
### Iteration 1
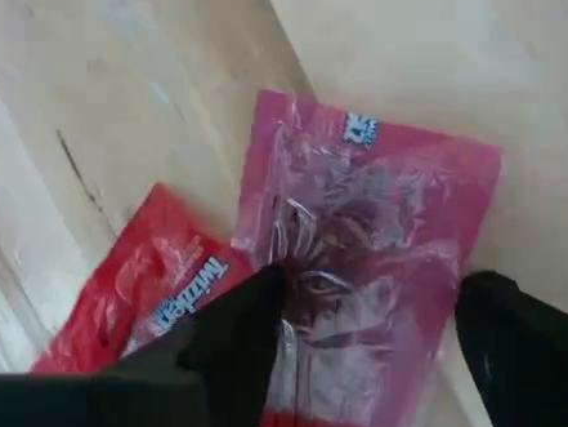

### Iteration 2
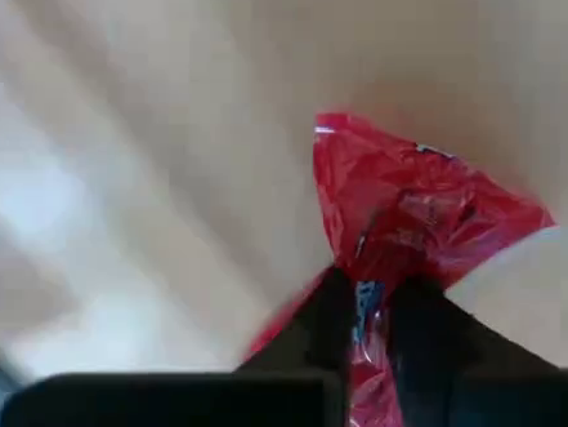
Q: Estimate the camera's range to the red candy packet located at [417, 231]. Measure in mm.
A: 89
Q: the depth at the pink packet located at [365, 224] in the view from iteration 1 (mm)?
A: 93
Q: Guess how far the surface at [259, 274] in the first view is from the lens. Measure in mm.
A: 98
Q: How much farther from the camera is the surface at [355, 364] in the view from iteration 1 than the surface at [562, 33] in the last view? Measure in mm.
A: 34
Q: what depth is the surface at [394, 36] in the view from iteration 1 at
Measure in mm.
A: 85
